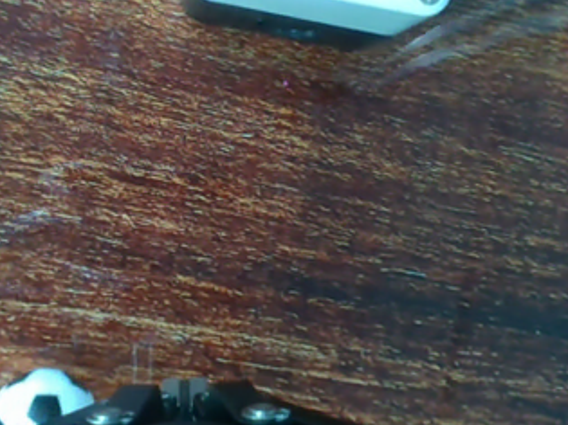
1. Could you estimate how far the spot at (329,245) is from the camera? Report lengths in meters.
Looks like 0.30 meters.
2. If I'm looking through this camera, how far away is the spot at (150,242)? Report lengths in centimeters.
That's 29 centimeters.
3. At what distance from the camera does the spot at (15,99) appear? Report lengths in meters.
Depth: 0.27 meters.
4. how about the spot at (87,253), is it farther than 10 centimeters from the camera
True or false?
true
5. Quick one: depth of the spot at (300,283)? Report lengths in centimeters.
That's 30 centimeters.
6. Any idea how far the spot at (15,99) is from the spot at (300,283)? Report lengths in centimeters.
roughly 12 centimeters
